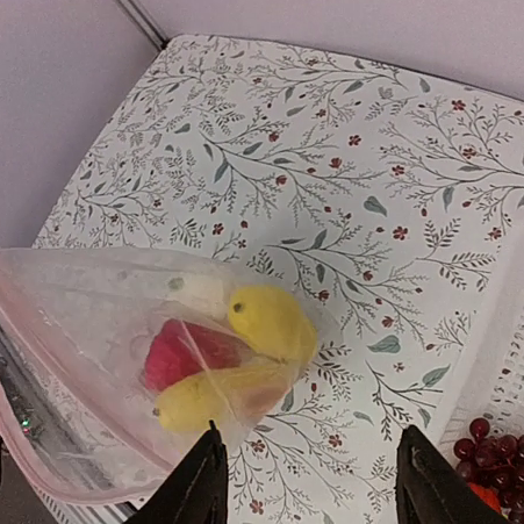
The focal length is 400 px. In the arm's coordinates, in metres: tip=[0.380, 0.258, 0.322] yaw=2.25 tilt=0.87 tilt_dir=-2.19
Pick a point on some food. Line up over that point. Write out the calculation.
Food: at (268, 317)
Going straight down, the gripper lands at: (404, 403)
Offset right in the picture: about -0.092 m
Offset up in the picture: about 0.077 m
Picture right, in the arm's axes = (cos(yaw), sin(yaw)) = (cos(2.25), sin(2.25)) = (-0.628, 0.778)
Picture up, in the arm's axes = (-sin(yaw), cos(yaw)) = (-0.778, -0.628)
Move = offset right * picture right + offset up * picture up = -0.092 * (-0.628, 0.778) + 0.077 * (-0.778, -0.628) = (-0.002, -0.120) m
Goal = tip + move = (0.380, 0.258) + (-0.002, -0.120) = (0.378, 0.138) m
Distance to move = sqrt((-0.002)^2 + (-0.120)^2) = 0.120 m
Already lined up (within 0.02 m)? 0.120 >= 0.02, so no
